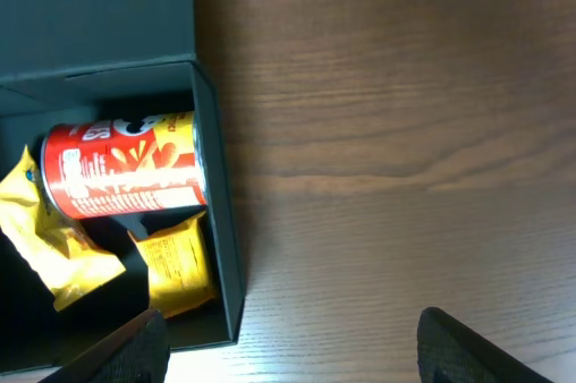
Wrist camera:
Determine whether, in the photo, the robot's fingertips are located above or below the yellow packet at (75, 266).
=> below
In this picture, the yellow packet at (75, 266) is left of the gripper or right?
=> left
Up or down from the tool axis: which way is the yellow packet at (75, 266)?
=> down
